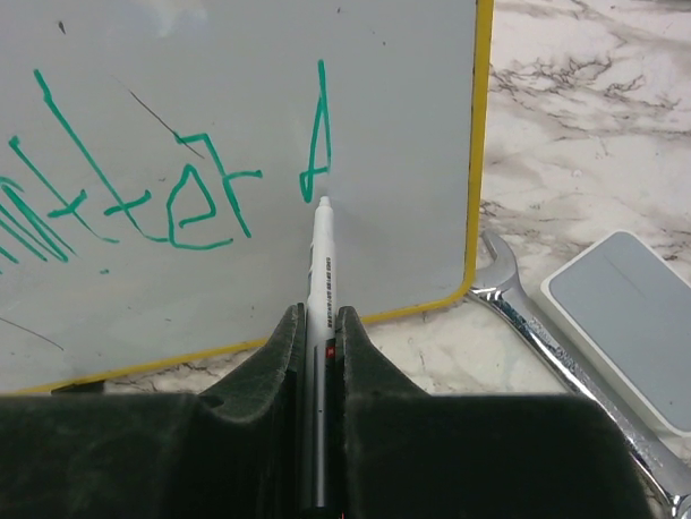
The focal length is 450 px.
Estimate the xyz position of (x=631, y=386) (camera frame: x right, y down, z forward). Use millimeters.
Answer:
(149, 66, 228)

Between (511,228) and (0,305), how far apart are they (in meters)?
0.287

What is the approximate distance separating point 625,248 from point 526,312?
0.222 feet

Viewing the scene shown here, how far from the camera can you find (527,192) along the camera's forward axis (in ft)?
0.988

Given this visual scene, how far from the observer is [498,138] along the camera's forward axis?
0.320m

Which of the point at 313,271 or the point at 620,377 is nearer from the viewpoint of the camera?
the point at 313,271

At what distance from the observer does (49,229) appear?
179mm

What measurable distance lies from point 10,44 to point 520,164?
285 millimetres

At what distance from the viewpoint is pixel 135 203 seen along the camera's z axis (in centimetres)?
17.6

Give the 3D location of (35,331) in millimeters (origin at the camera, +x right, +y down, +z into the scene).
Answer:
(-157, 36, 222)

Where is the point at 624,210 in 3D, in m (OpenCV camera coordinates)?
(0.184, -0.032, 0.290)

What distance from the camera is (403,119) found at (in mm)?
167

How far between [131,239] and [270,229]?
0.059 m

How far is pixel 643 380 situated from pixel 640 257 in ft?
0.231

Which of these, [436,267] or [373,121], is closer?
[373,121]

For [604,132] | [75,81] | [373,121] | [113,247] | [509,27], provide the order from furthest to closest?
1. [509,27]
2. [604,132]
3. [113,247]
4. [373,121]
5. [75,81]

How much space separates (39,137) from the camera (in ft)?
0.492

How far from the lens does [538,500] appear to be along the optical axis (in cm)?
2.9

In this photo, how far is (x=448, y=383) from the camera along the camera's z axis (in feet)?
0.844

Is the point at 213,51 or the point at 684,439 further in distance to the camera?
the point at 684,439

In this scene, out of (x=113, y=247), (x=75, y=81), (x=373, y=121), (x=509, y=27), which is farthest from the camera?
(x=509, y=27)

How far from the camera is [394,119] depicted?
0.546 ft

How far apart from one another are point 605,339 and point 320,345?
19.0 cm
